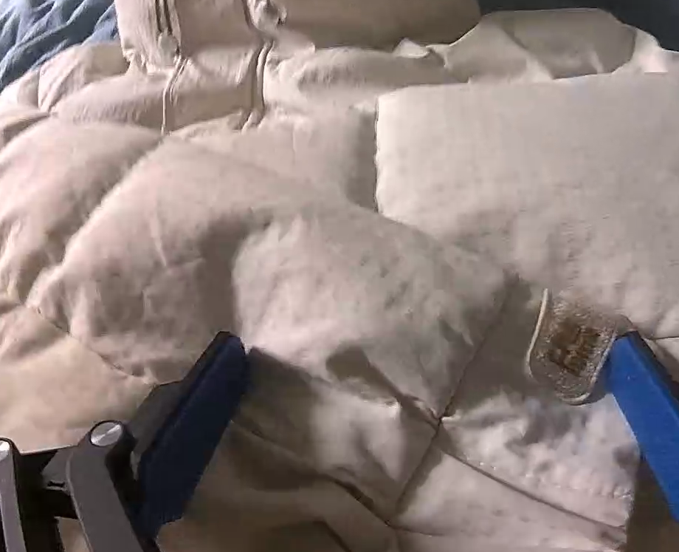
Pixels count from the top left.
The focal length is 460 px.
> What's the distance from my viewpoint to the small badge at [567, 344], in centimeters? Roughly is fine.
10 centimeters.
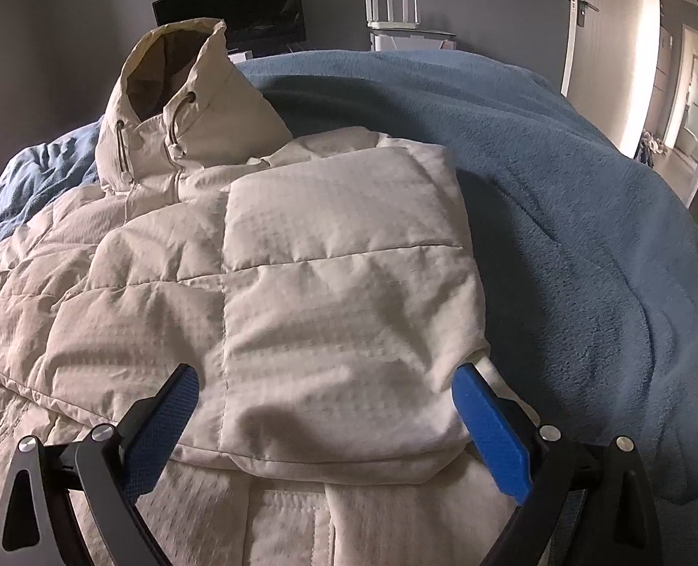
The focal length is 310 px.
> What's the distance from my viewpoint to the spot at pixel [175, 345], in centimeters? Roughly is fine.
14 centimeters.
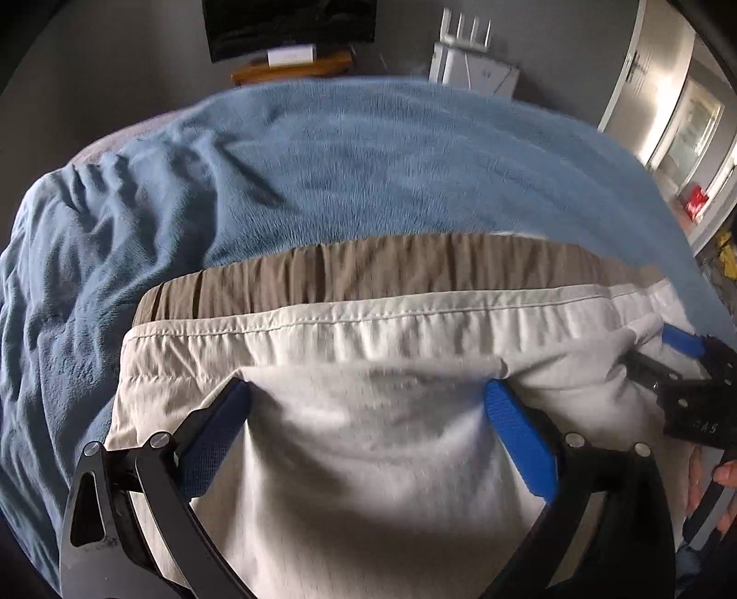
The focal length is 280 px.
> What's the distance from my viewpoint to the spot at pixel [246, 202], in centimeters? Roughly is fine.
23 centimeters.
